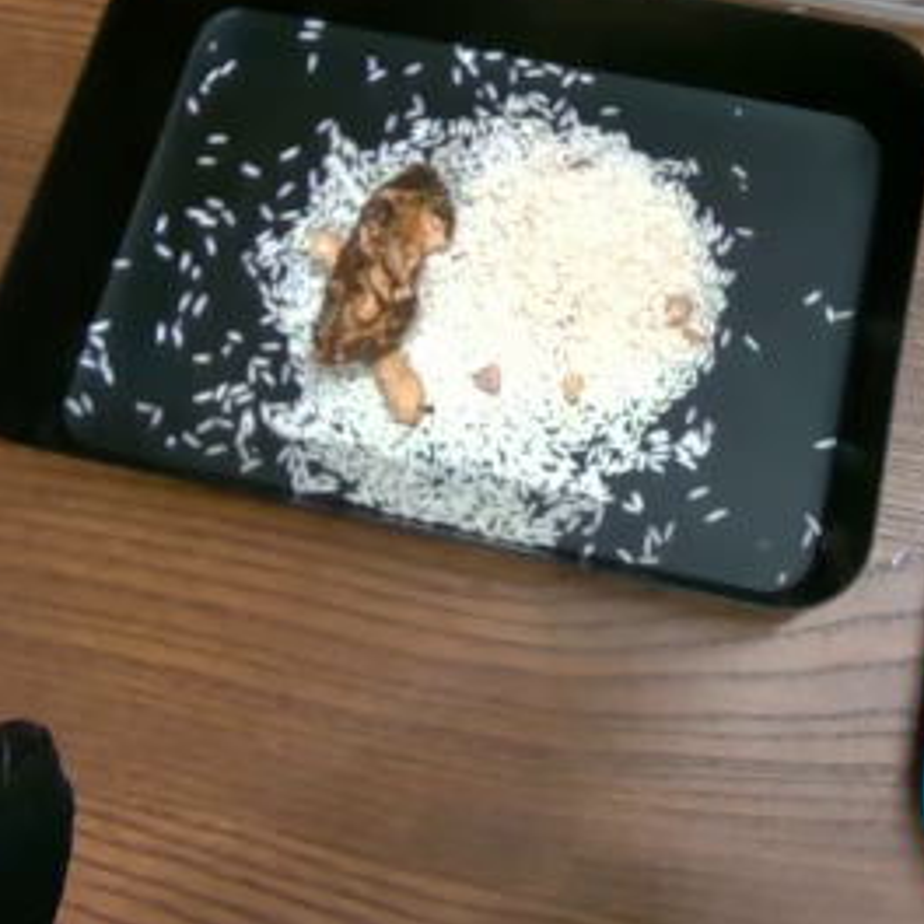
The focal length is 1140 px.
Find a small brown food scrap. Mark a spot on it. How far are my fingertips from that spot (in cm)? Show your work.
Where the fingertips would meet: pixel (605, 788), depth ≈ 9.5 cm
Small brown food scrap: pixel (407, 222), depth ≈ 36.6 cm
Ahead = object depth − fingertip depth = 36.6 − 9.5 = 27.1 cm
Right of the fingertips ≈ -6.6 cm
Down from the fingertips ≈ -8.6 cm
Distance = √(ahead² + right² + down²) = √(27.1² + (-6.6)² + (-8.6)²) = 29.2 cm
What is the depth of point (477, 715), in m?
0.34
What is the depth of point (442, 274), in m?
0.38
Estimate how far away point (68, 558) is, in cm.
35.7
